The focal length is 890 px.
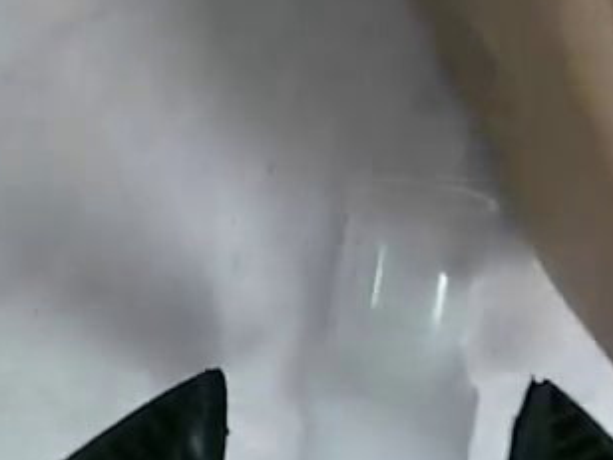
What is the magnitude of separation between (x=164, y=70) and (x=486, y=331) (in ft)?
0.211

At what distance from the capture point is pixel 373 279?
5.46 inches

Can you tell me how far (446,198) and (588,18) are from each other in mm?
66

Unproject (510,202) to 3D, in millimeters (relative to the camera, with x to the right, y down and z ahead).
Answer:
(31, -4, 137)

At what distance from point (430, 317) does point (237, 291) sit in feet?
0.101

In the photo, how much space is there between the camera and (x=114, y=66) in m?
0.127

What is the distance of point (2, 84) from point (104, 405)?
2.00 inches

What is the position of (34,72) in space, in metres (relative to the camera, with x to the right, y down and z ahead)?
(-0.038, -0.022, 0.126)

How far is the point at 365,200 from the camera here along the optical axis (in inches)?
5.35

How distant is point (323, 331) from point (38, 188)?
0.048m

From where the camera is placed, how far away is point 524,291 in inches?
5.64

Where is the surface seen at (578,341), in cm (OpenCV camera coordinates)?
(4.5, 1.8, 14.7)

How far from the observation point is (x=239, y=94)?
130 millimetres

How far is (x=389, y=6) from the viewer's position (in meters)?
0.129

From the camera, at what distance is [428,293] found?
140 mm

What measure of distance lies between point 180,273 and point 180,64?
1.21 inches

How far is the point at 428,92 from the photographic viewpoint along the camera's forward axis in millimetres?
133

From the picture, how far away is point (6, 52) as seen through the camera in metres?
0.125
